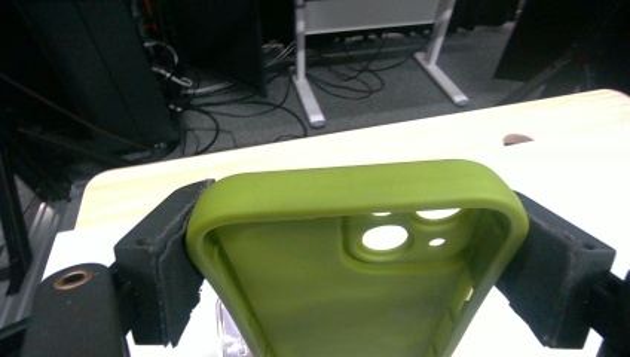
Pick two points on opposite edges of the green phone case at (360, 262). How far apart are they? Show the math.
True span ≈ 7.4 cm
Endpoints: (199, 270), (514, 255)
Apparent span = √((514 - 199)² + (270 - 255)²) = 315 px
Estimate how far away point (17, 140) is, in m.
0.95
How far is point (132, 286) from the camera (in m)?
0.07
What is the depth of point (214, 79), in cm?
166.7
